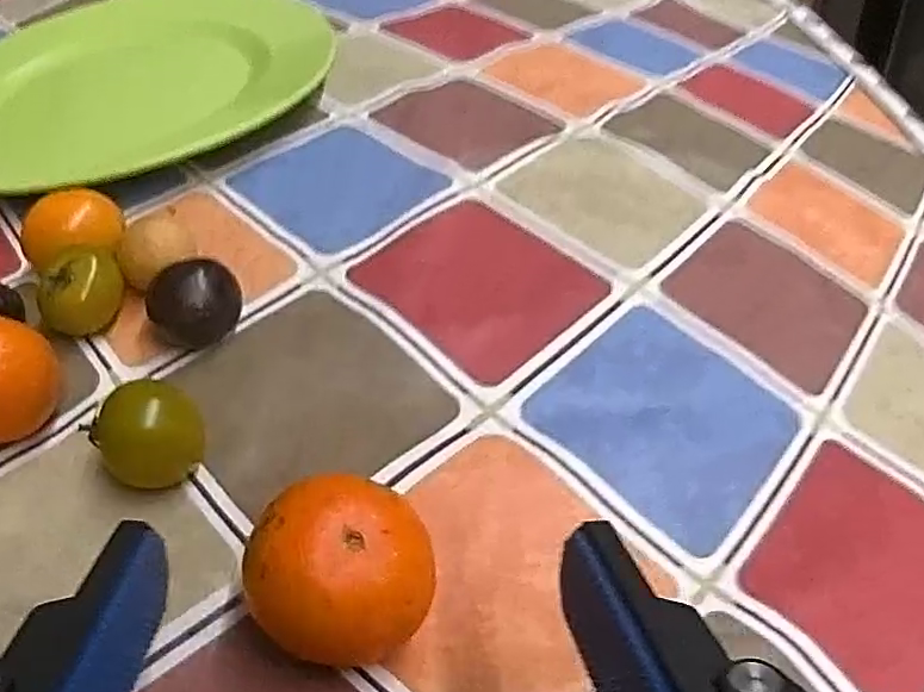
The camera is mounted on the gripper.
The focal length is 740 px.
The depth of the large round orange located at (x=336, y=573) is 14cm.
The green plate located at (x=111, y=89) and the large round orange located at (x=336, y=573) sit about 30cm from each other.
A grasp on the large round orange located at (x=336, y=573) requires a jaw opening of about 4cm.
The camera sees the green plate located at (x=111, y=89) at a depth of 35cm.
